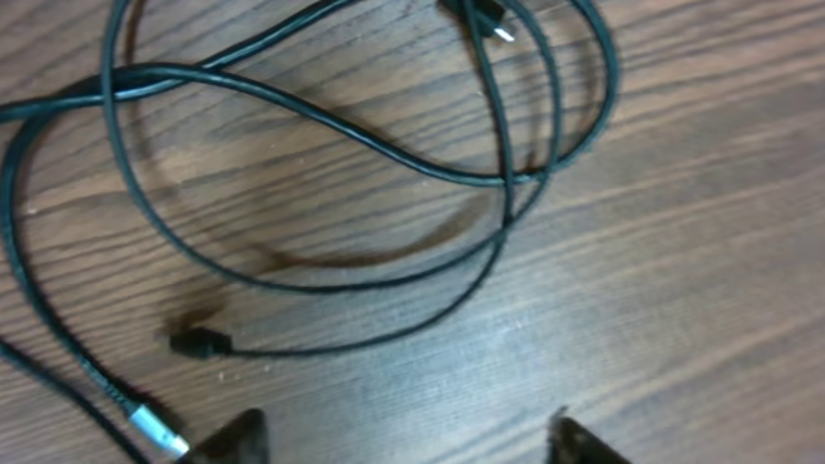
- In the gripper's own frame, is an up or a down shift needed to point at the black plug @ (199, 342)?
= down
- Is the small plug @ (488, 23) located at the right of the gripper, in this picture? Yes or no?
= yes
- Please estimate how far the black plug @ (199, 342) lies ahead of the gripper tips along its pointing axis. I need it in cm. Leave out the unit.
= 9.2
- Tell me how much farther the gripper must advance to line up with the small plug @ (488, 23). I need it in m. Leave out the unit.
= 0.112
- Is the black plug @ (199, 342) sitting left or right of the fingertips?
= left
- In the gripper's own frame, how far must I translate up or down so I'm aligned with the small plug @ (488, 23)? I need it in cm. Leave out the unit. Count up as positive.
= 7.5
